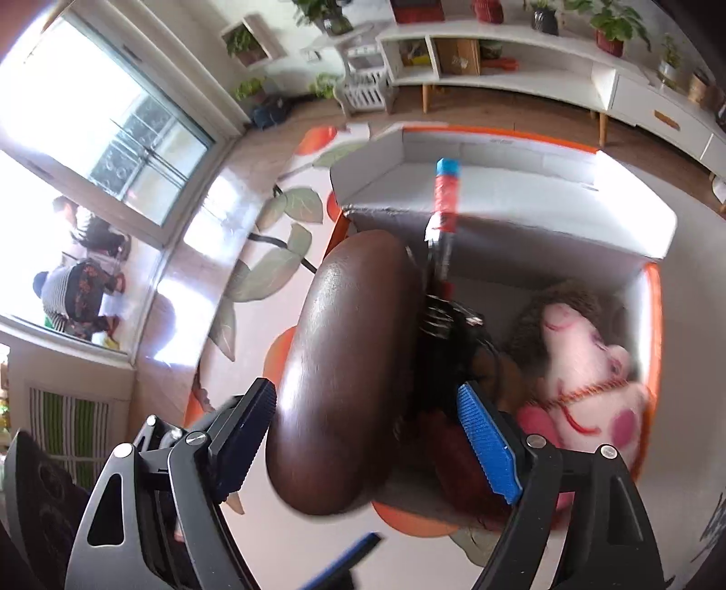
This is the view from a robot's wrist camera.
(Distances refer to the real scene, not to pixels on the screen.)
The spot at pixel x=131, y=278 and the spot at pixel x=425, y=140 are 203 centimetres apart.
From the spot at pixel x=498, y=217 to the spot at pixel x=431, y=90 it is 111 centimetres.
The spot at pixel x=547, y=318 has a depth from the camera of 15 centimetres.
